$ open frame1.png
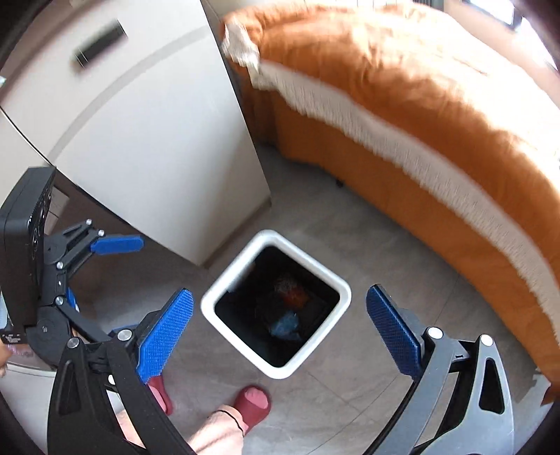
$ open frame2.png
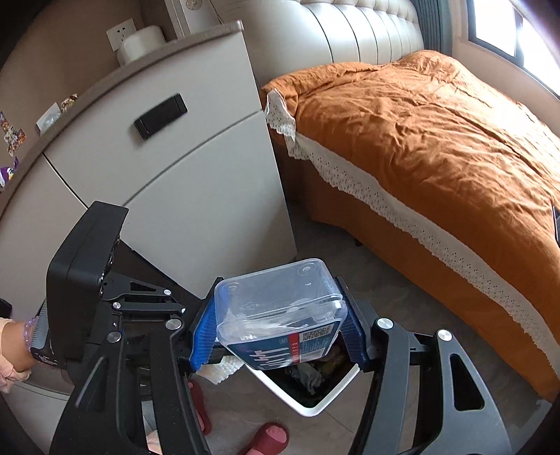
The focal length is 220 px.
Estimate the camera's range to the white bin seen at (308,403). About 33.5 cm
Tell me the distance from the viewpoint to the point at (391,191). About 42.2 cm
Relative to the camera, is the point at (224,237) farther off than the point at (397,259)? No
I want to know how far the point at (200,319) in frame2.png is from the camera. About 8.2 cm
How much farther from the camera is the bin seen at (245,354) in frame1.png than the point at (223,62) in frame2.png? 8.2 cm
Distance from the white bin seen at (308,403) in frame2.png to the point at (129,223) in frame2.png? About 47.7 cm
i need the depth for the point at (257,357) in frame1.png About 31.7 cm
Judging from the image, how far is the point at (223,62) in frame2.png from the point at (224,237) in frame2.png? About 34.7 cm
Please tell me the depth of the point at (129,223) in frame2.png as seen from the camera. About 27.9 cm
